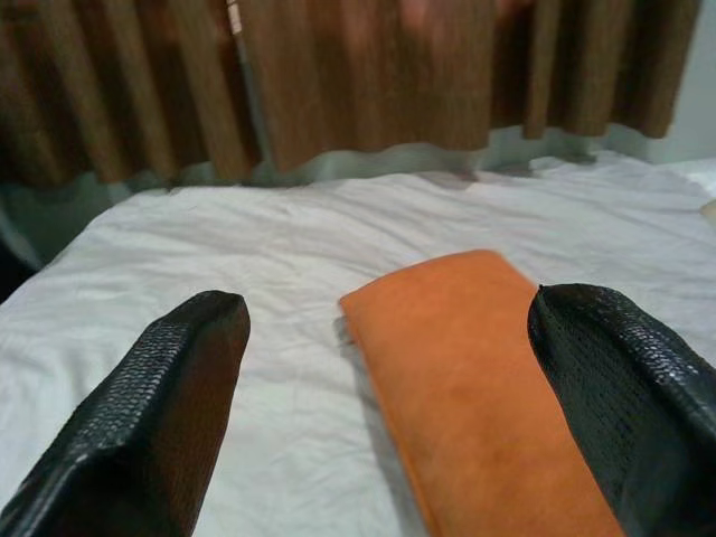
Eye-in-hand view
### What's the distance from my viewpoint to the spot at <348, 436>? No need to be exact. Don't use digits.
four hundred forty-three millimetres

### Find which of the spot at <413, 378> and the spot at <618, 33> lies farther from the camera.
the spot at <618, 33>

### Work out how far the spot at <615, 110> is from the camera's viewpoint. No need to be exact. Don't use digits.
nine hundred sixty-four millimetres

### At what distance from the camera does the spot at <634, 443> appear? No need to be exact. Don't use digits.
sixty-seven millimetres

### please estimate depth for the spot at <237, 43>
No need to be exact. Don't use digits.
nine hundred nine millimetres

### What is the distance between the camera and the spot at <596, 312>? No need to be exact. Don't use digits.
seventy-eight millimetres

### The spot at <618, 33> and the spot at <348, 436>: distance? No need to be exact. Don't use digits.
eight hundred eighty-seven millimetres

